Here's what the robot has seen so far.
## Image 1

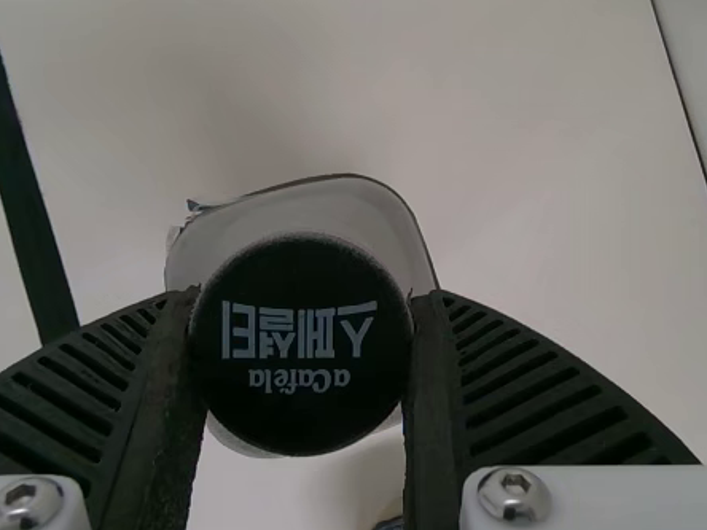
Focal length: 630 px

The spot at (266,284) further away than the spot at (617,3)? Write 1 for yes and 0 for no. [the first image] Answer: 0
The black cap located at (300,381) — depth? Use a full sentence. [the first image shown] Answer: The distance from the camera to the black cap located at (300,381) is 10.5 centimetres.
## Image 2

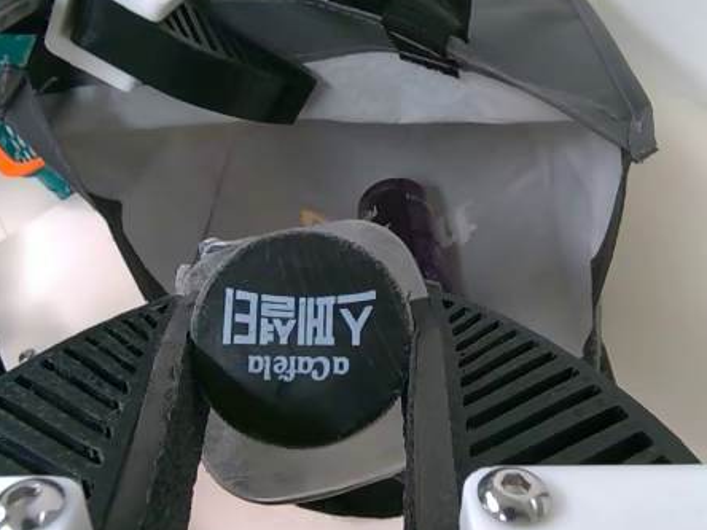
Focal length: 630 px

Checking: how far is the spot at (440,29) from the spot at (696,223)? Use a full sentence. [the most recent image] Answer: The vector from the spot at (440,29) to the spot at (696,223) has a length of 33.6 centimetres.
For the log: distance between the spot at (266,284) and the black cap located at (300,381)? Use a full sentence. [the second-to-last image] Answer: The spot at (266,284) and the black cap located at (300,381) are 1.7 centimetres apart.
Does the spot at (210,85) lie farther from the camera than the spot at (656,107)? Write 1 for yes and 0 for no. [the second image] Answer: 0
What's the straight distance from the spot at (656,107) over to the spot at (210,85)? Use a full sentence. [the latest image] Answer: The actual distance between the spot at (656,107) and the spot at (210,85) is close to 44.4 centimetres.
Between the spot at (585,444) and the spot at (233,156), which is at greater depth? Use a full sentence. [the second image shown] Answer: Of the spot at (585,444) and the spot at (233,156), the one with the larger depth is the spot at (233,156).
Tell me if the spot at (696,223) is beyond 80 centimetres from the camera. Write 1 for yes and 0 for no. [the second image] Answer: 0
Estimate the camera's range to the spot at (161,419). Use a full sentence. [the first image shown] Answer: The range from the camera to the spot at (161,419) is 8.4 centimetres.
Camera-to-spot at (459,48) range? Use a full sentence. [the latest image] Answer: In camera coordinates, the spot at (459,48) has a depth of 23.7 centimetres.
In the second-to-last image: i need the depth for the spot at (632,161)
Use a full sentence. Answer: The z-distance from the camera to the spot at (632,161) is 29.2 centimetres.
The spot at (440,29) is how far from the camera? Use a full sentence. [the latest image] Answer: Measured from the camera, the spot at (440,29) is 22.9 centimetres away.
